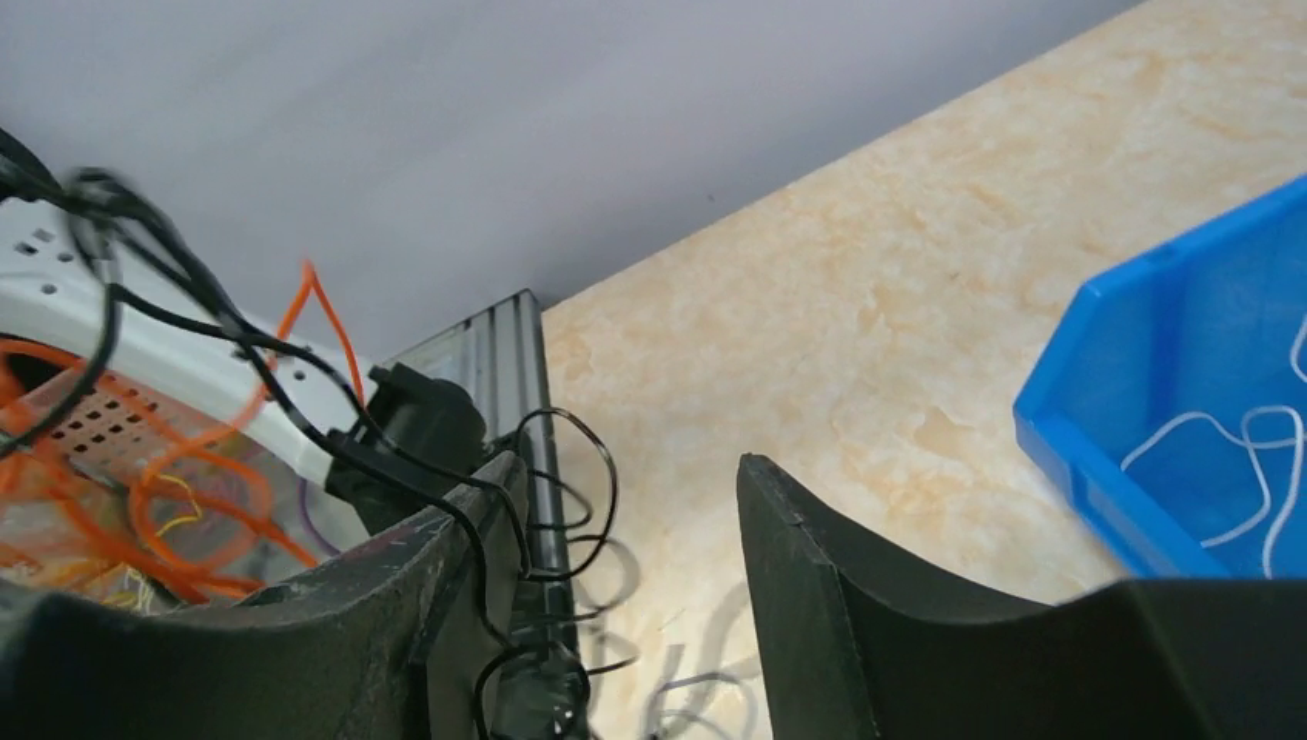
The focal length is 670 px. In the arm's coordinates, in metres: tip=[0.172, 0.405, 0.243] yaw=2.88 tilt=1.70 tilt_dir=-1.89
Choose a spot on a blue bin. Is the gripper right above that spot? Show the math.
Blue bin: at (1178, 330)
Where the gripper would land: below the image
Offset right in the image ≈ 0.190 m
Offset up in the image ≈ 0.129 m
Image right, in the arm's axes = (cos(yaw), sin(yaw)) = (cos(2.88), sin(2.88)) = (-0.966, 0.259)
Image up, in the arm's axes = (-sin(yaw), cos(yaw)) = (-0.259, -0.966)
Move = offset right · image right + offset up · image up = 0.190 · (-0.966, 0.259) + 0.129 · (-0.259, -0.966) = (-0.217, -0.075) m
New position = tip + move = (0.172, 0.405) + (-0.217, -0.075) = (-0.045, 0.330) m
Distance to move = √((-0.217)² + (-0.075)²) = 0.230 m
Lined up (within 0.02 m)? 0.230 ≥ 0.02, so no
